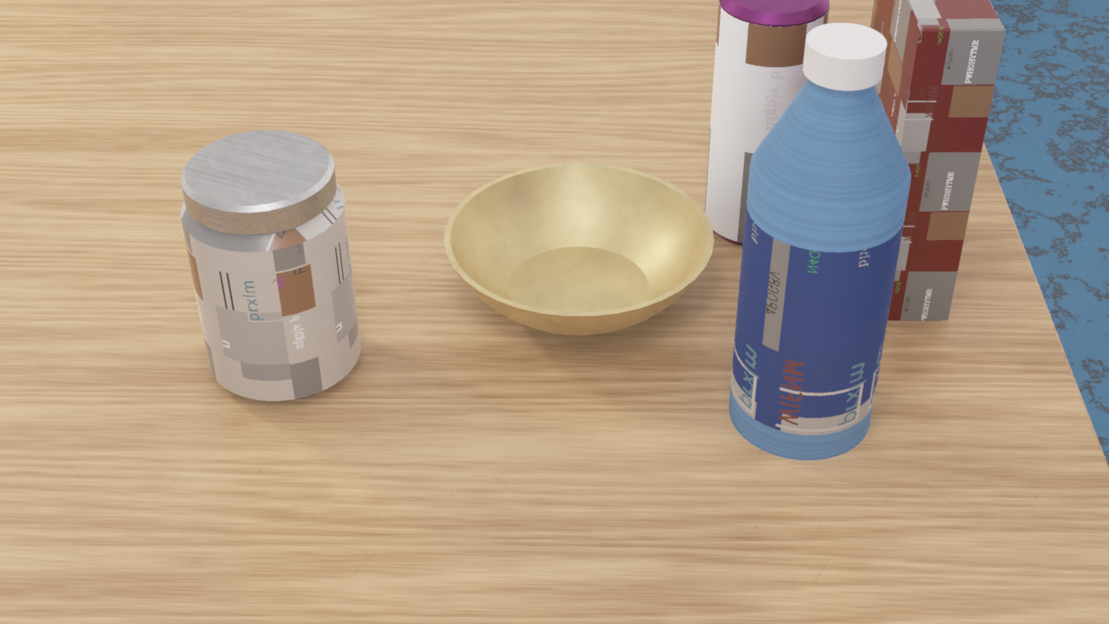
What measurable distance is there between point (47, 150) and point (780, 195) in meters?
0.477

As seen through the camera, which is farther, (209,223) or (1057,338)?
(1057,338)

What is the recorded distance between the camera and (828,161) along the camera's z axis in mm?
560

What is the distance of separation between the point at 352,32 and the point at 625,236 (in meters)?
0.305

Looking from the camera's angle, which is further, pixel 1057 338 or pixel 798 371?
pixel 1057 338

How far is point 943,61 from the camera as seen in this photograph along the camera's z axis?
0.634 m

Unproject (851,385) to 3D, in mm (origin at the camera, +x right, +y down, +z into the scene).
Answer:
(125, 31, 621)

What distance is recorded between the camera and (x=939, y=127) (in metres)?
0.653

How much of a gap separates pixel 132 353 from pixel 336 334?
0.112 metres

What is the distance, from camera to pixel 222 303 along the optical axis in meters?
0.638

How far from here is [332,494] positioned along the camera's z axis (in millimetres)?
628

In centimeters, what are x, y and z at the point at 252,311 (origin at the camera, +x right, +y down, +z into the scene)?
(-13.1, 0.0, 63.6)

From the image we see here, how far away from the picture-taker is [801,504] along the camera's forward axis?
621 mm

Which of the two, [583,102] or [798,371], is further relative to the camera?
[583,102]

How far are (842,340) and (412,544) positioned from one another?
0.195 m

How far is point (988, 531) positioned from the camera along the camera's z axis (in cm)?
60.8

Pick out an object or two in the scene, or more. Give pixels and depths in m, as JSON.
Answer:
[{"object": "bottle", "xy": [819, 256], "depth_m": 0.577}, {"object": "bowl", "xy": [578, 246], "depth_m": 0.765}]

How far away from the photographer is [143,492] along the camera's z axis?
62.9cm
